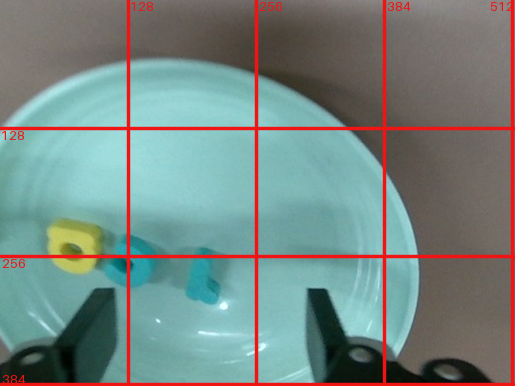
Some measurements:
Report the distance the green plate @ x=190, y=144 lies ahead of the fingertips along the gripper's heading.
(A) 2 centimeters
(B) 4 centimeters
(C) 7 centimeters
B
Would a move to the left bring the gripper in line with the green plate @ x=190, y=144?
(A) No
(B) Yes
B
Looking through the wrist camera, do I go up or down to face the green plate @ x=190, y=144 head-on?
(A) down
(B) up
B
